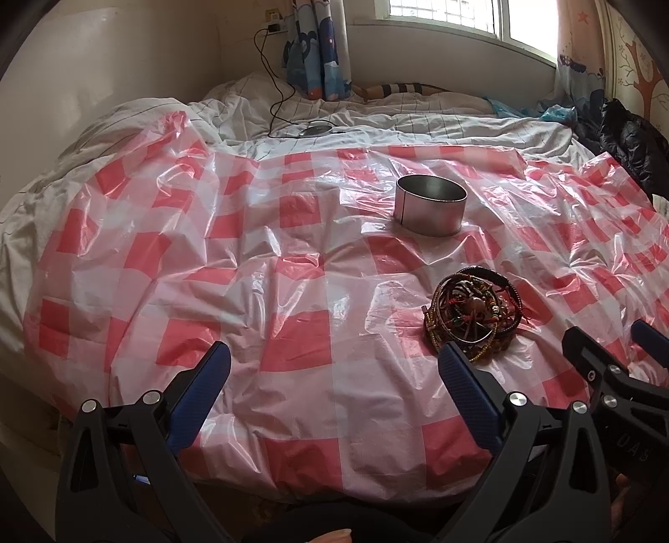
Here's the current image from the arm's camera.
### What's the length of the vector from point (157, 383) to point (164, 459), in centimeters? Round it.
Best guess: 17 centimeters.

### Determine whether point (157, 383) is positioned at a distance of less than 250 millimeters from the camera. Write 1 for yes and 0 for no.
1

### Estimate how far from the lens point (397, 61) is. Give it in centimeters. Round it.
84 centimeters or so.

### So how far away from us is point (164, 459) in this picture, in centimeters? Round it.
4 centimeters from the camera.

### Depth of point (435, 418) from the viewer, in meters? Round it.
I'd say 0.15 meters.

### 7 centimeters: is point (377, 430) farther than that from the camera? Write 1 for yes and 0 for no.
1

